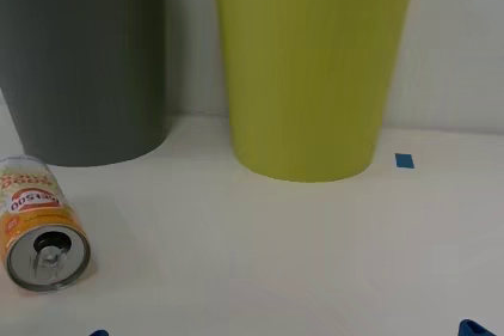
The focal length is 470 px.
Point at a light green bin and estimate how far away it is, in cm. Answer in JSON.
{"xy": [313, 48], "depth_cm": 39.5}
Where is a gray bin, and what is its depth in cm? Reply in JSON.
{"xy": [83, 35], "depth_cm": 41.3}
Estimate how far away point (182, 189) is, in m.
0.449
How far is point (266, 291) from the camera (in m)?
0.327
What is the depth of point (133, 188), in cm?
44.7
